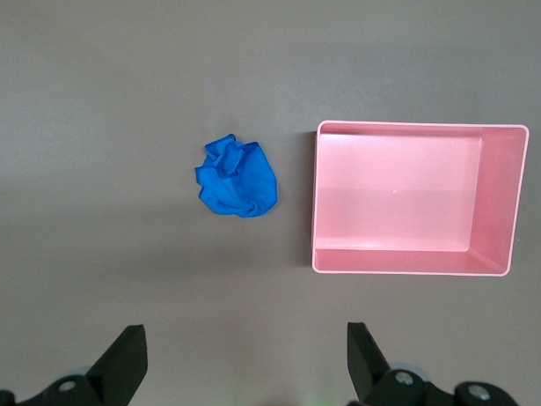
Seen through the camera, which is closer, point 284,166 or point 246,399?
point 284,166

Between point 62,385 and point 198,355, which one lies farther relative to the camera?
point 198,355

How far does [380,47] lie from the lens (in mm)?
590

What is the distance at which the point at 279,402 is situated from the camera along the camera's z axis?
0.708 metres

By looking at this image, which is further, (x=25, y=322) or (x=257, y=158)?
(x=25, y=322)

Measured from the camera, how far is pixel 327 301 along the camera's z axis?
0.669 metres

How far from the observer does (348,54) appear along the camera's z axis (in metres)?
0.593

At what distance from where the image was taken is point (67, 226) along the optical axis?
0.651 m

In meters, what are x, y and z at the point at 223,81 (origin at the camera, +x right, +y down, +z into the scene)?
(-0.083, -0.215, 0.604)

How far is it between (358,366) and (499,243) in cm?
55.9

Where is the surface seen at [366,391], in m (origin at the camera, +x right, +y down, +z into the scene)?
(0.033, 0.065, 0.117)

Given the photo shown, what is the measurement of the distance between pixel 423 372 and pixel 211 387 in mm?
440

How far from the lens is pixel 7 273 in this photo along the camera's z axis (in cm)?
66.8

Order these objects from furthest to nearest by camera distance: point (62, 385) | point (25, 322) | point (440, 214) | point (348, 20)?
point (25, 322) > point (440, 214) > point (348, 20) > point (62, 385)

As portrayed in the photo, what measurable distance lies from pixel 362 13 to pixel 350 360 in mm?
601

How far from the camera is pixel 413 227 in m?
0.638

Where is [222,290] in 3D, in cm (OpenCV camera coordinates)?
(-9.4, 17.2, 66.9)

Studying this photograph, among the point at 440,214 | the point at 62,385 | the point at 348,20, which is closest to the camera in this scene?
the point at 62,385

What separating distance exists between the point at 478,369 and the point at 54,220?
89.6cm

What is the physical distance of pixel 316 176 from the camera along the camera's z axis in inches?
21.45

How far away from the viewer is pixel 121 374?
0.124m

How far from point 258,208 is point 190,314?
261 millimetres

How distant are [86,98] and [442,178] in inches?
26.15
